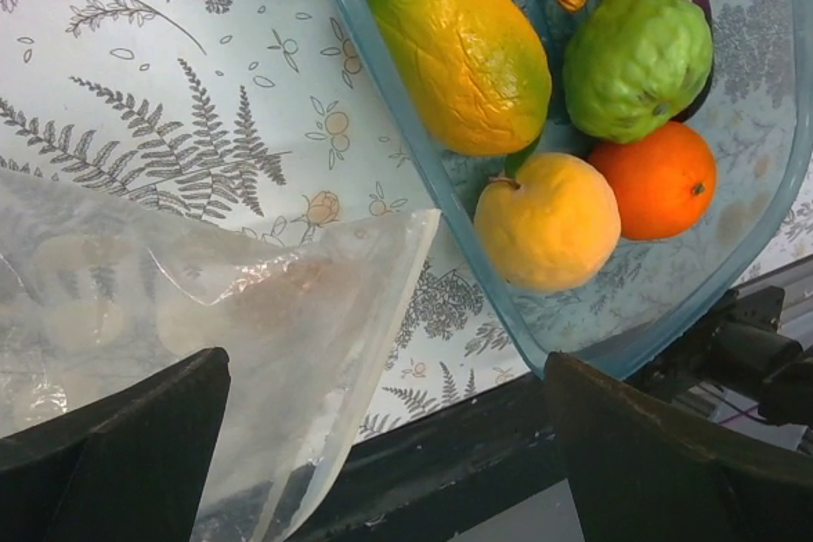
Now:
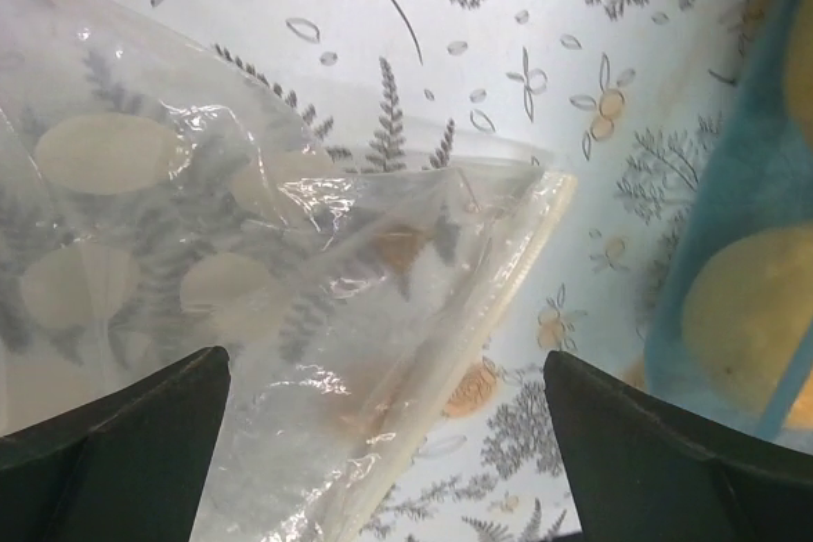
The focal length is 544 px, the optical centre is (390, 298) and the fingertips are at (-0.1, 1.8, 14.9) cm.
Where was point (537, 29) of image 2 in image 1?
[274, 15]
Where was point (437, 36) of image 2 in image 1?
[209, 35]
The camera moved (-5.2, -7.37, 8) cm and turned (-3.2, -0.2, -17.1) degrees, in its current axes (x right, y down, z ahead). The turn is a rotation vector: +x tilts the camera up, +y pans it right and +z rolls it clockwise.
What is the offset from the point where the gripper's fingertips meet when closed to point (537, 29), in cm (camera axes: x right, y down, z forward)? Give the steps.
Same point in image 1: (274, 15)
Lens distortion: small
With the camera's turn undone = (274, 15) rotated by (3.2, 0.2, 17.1) degrees = (368, -47)
Shift in x = 368 − 537 = -169 px
Pixels from centre = 368 − 390 = -22 px
Depth = (focal length × move right − pixels from centre × move ahead) / shift = (544 × (-5.2) − (-22) × 8) / (-169) = (-2828.8 − (-176)) / (-169) = -2652.8 / (-169) = 15.7 cm
Right of the camera = (x − centre x) × depth / focal length = (537 − 390) × 15.7 / 544 = 4.2 cm
Down from the camera = (y − centre y) × depth / focal length = (29 − 298) × 15.7 / 544 = -7.8 cm
Offset = (right, down, depth) − fingertips = (4.2, -7.8, 15.7) − (-0.1, 1.8, 14.9) = (4.3, -9.6, 0.8) cm
Is that point where the fingertips would close? no
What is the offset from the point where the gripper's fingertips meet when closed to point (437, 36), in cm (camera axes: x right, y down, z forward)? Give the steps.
Same point in image 1: (209, 35)
Lens distortion: small
With the camera's turn undone = (209, 35) rotated by (3.2, 0.2, 17.1) degrees = (298, -46)
Shift in x = 298 − 437 = -139 px
Pixels from centre = 298 − 390 = -92 px
Depth = (focal length × move right − pixels from centre × move ahead) / shift = (544 × (-5.2) − (-92) × 8) / (-139) = (-2828.8 − (-736)) / (-139) = -2092.8 / (-139) = 15.1 cm
Right of the camera = (x − centre x) × depth / focal length = (437 − 390) × 15.1 / 544 = 1.3 cm
Down from the camera = (y − centre y) × depth / focal length = (36 − 298) × 15.1 / 544 = -7.3 cm
Offset = (right, down, depth) − fingertips = (1.3, -7.3, 15.1) − (-0.1, 1.8, 14.9) = (1.4, -9.1, 0.2) cm
Is that point where the fingertips would close? no
